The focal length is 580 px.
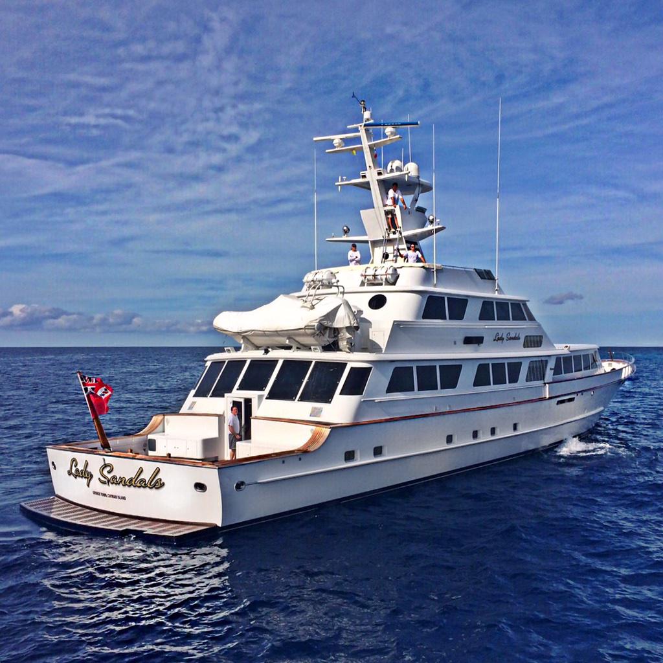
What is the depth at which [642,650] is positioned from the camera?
783cm

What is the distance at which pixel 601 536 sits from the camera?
11930mm

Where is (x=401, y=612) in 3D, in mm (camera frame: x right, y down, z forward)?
(1056, 4218, 8672)

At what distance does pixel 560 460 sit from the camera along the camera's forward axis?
59.5 ft

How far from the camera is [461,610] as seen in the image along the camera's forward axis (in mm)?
8758

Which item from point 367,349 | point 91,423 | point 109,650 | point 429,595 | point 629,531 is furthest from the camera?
point 91,423

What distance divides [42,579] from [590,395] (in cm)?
1875

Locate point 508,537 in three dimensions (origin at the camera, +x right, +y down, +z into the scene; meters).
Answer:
(3.60, 4.19, 11.72)

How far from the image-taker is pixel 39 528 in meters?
12.0

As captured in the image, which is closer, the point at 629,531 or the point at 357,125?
the point at 629,531

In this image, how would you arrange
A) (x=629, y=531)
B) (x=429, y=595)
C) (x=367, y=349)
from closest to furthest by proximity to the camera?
(x=429, y=595) < (x=629, y=531) < (x=367, y=349)

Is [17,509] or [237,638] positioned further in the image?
[17,509]

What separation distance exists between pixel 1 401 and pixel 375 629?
36.6 metres

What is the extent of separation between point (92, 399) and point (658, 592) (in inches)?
427

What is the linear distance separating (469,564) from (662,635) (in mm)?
3155

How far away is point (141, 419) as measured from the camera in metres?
28.4

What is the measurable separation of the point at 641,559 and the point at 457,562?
3.53 metres

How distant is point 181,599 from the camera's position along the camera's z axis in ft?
29.3

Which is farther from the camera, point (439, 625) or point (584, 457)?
point (584, 457)

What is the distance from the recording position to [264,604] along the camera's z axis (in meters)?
8.84

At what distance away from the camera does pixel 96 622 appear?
27.2 feet

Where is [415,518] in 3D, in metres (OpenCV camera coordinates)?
(1.84, 4.06, 12.55)

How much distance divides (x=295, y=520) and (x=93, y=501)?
4108 mm
